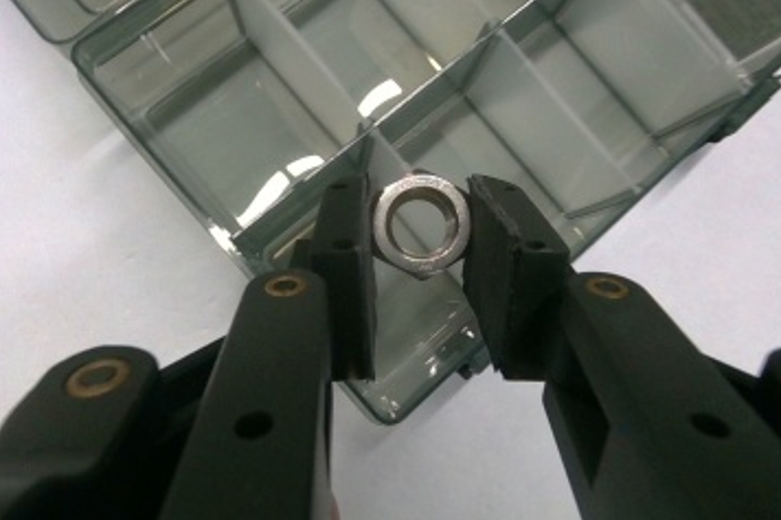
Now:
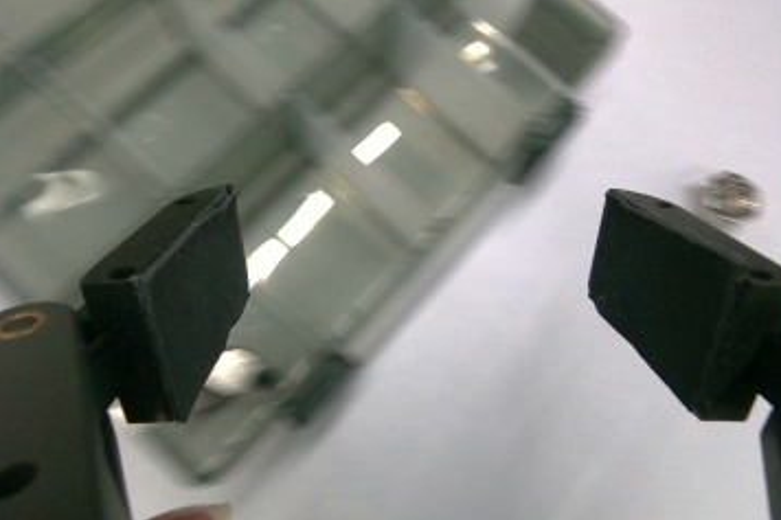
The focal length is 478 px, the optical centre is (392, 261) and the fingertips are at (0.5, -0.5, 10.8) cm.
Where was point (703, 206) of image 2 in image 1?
out of view
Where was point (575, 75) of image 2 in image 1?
[758, 48]
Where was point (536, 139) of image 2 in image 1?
[732, 113]
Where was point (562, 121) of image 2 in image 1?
[754, 96]
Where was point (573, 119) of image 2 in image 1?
[765, 95]
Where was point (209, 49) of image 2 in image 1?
out of view
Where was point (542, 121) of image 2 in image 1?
[745, 95]
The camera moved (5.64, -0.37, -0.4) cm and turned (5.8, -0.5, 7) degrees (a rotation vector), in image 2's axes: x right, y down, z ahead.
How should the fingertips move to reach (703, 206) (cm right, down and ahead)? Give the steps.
Match in image 1: out of view, so can't triangulate
Depth by eye ~ 19.2 cm
Right of the camera = (x - centre x) * depth / focal length = (703 - 392) * 19.2 / 478 = 12.5 cm
Down from the camera = (y - centre y) * depth / focal length = (206 - 261) * 19.2 / 478 = -2.2 cm
Offset = (right, down, depth) - fingertips = (12.5, -2.2, 19.2) - (0.5, -0.5, 10.8) = (12.0, -1.7, 8.4) cm
Between the fingers? no
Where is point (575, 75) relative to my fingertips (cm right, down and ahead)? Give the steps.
Match in image 1: (758, 48)
Lens distortion: small
Corrected for the turn = (758, 48) rotated by (-5.8, 0.5, -7) degrees = (724, 62)
Shift in x = 724 - 575 = 149 px
Pixels from centre = 724 - 392 = 332 px
Depth = (focal length * move right - pixels from centre * move ahead) / shift = (478 * 5.64 - 332 * (-0.4)) / 149 = (2695.92 - (-132.8)) / 149 = 2828.72 / 149 = 19.0 cm
Right of the camera = (x - centre x) * depth / focal length = (575 - 392) * 19.0 / 478 = 7.3 cm
Down from the camera = (y - centre y) * depth / focal length = (75 - 261) * 19.0 / 478 = -7.4 cm
Offset = (right, down, depth) - fingertips = (7.3, -7.4, 19.0) - (0.5, -0.5, 10.8) = (6.8, -6.9, 8.2) cm
Between the fingers? no
